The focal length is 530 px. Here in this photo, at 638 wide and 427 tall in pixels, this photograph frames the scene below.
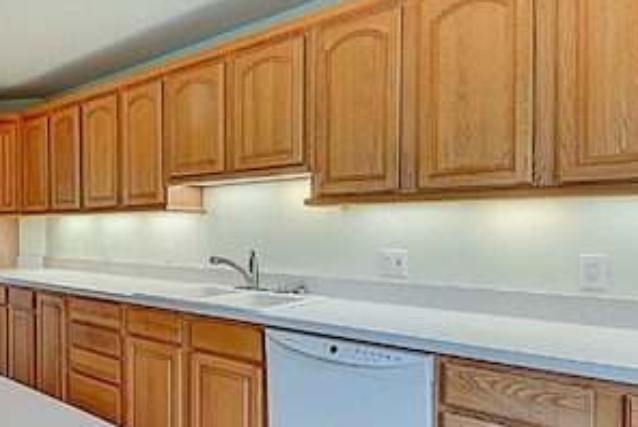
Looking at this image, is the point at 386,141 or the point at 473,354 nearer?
the point at 473,354

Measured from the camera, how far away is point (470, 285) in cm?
224

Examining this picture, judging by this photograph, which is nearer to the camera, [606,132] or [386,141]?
[606,132]

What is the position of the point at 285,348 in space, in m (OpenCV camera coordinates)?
(-0.14, 0.51, 1.97)

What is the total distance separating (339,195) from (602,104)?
891 mm

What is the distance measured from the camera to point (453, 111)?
2022mm

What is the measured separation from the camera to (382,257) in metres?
2.43

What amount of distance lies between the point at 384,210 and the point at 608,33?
38.4 inches

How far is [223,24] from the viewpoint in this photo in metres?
2.90

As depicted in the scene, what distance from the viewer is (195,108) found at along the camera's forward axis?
271 cm

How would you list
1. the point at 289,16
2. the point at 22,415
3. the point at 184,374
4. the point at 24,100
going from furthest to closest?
1. the point at 24,100
2. the point at 289,16
3. the point at 184,374
4. the point at 22,415

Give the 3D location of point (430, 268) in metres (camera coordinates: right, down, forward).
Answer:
(0.42, 0.23, 2.32)

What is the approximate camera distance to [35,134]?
355 centimetres

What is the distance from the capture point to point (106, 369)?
8.52 feet

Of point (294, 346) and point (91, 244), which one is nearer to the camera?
point (294, 346)

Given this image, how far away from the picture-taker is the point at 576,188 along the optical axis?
6.03 ft

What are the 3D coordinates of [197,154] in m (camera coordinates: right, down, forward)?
(-0.65, -0.30, 2.69)

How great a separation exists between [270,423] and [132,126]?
187cm

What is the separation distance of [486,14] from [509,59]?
0.18 m

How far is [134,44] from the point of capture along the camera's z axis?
3.09 meters

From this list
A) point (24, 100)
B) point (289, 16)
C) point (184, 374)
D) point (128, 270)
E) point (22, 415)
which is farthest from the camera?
point (24, 100)

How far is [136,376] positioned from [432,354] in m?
1.49

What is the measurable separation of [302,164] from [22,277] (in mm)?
2240
